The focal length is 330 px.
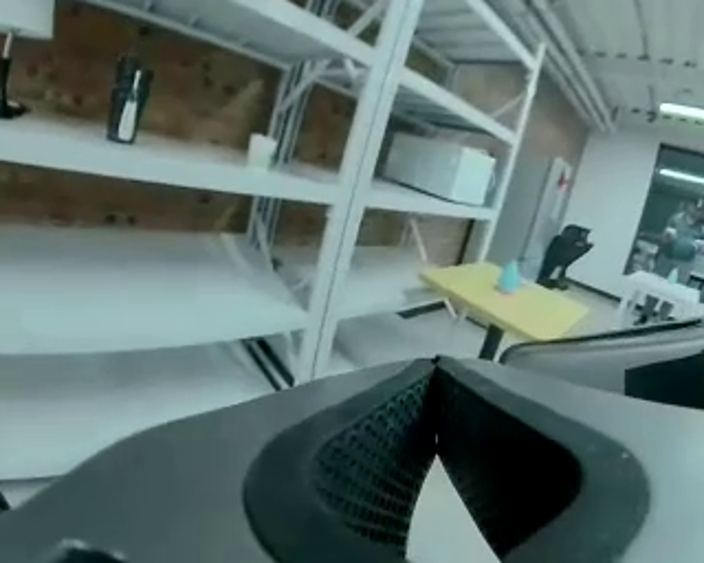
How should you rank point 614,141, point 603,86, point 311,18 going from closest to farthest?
point 311,18 < point 603,86 < point 614,141

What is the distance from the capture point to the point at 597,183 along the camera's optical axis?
391.2 centimetres

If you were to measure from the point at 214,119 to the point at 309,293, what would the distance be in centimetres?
79.1

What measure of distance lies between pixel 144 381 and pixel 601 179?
5434mm

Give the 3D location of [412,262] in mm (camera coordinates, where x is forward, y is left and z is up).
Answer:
(1870, -337, 99)

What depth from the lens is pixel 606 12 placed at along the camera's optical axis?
1.538 m

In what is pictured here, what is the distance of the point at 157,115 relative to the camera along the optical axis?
1.107m

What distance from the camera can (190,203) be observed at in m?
1.366

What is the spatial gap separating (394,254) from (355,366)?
70.3 cm

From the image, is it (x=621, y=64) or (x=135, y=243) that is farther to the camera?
(x=621, y=64)

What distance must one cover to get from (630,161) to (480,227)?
10.543 feet

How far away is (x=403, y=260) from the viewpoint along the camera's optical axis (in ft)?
6.187

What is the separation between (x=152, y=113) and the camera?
109.3 centimetres

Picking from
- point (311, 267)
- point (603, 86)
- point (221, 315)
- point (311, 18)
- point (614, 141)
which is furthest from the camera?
point (614, 141)

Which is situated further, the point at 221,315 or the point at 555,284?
the point at 555,284

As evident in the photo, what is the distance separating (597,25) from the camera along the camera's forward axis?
5.769ft

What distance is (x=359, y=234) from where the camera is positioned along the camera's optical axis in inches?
77.52

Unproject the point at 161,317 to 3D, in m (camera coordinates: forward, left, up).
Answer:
(0.883, 0.504, -0.111)

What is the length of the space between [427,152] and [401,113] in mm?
428

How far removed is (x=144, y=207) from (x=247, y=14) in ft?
2.889

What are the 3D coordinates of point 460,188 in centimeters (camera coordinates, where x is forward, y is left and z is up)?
(138.2, -48.0, 40.7)

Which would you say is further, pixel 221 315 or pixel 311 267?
pixel 311 267

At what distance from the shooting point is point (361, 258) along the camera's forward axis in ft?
5.715
